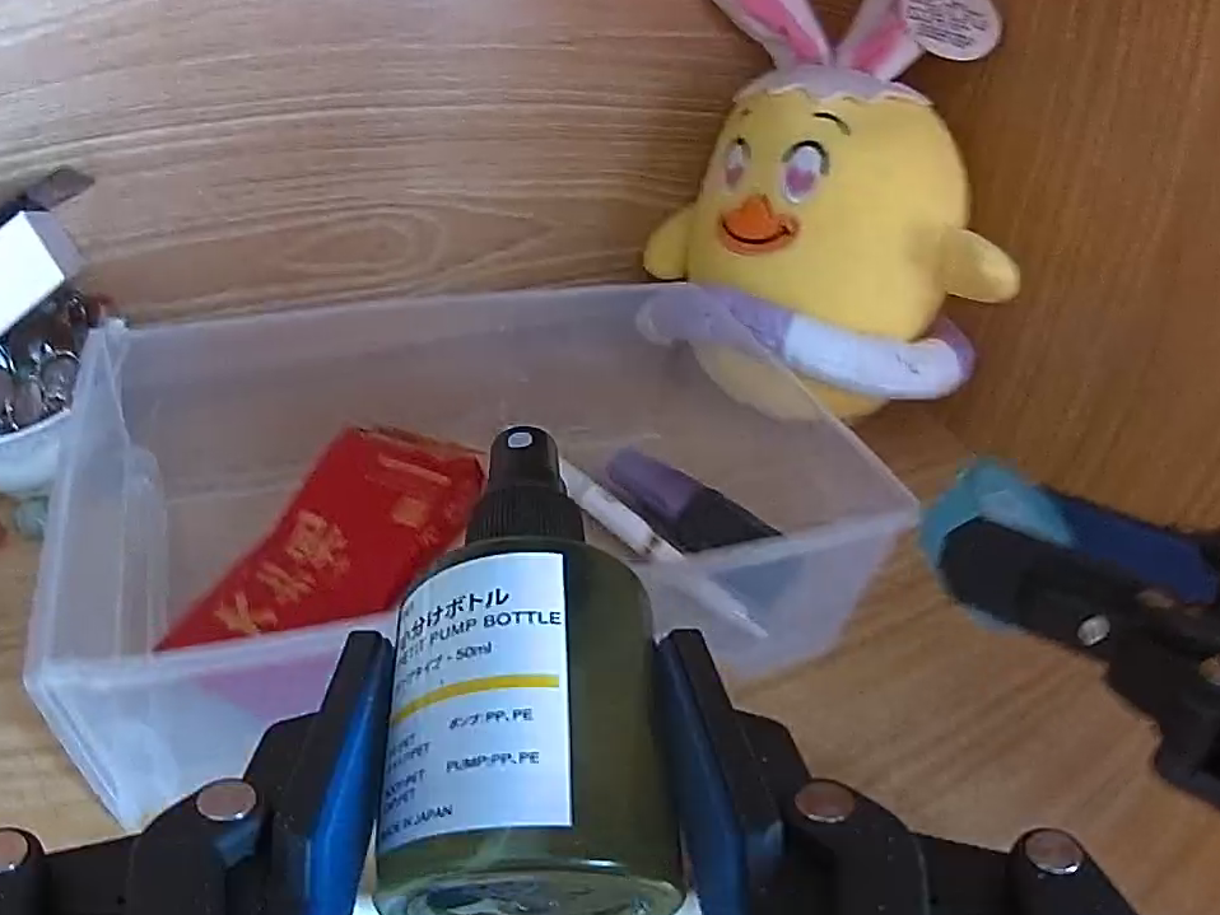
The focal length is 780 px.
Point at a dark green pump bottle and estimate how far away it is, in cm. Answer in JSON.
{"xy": [525, 802], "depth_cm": 8.4}
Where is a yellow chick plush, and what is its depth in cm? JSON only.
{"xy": [829, 233], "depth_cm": 31.6}
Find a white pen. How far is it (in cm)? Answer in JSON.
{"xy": [638, 526], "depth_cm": 30.3}
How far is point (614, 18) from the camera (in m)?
0.356
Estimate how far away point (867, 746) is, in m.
0.243
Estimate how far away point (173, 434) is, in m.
0.299
